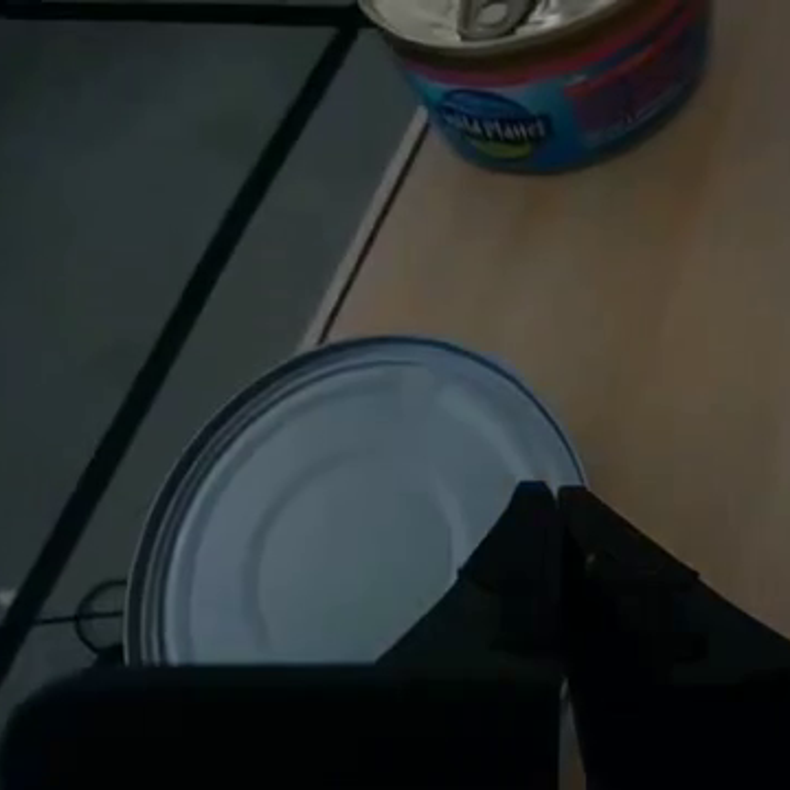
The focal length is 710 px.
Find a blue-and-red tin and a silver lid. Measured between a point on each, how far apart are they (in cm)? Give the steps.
Blue-and-red tin: pixel (551, 64), depth ≈ 14.8 cm
Silver lid: pixel (510, 448), depth ≈ 12.7 cm
Offset across the image ≈ 7.9 cm
Depth offset = 14.8 - 12.7 = 2.1 cm
Total distance = √(offset across the image² + depth offset²) = √(7.9² + 2.1²) = 8.2 cm
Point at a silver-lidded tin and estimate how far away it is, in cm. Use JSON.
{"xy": [323, 516], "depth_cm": 13.1}
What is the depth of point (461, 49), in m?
0.148
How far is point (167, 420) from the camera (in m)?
1.253
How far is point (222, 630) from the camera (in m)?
0.127
